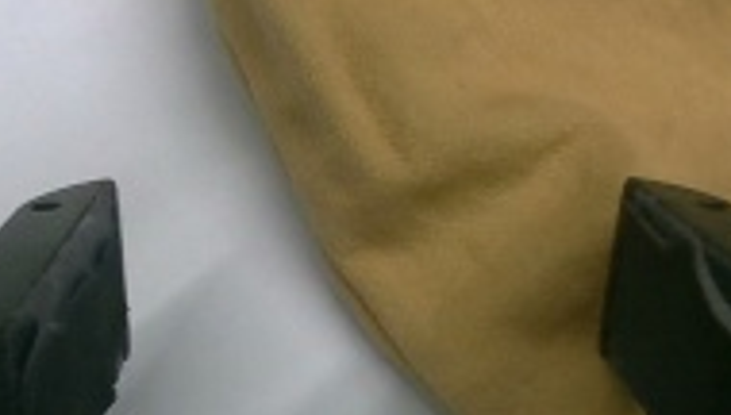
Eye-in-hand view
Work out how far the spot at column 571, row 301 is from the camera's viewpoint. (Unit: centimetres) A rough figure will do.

Measured from the camera, the spot at column 571, row 301 is 11 cm away.

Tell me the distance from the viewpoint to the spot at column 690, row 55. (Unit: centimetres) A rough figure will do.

Measured from the camera, the spot at column 690, row 55 is 14 cm away.

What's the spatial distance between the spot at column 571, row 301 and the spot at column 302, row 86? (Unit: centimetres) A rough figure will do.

The estimated distance from the spot at column 302, row 86 to the spot at column 571, row 301 is 5 cm.

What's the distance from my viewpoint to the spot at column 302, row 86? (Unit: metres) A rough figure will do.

From where the picture was taken, the spot at column 302, row 86 is about 0.11 m away.

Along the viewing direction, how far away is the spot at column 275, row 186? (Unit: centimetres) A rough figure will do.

In camera coordinates, the spot at column 275, row 186 has a depth of 12 cm.

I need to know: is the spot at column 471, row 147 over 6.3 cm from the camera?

Yes

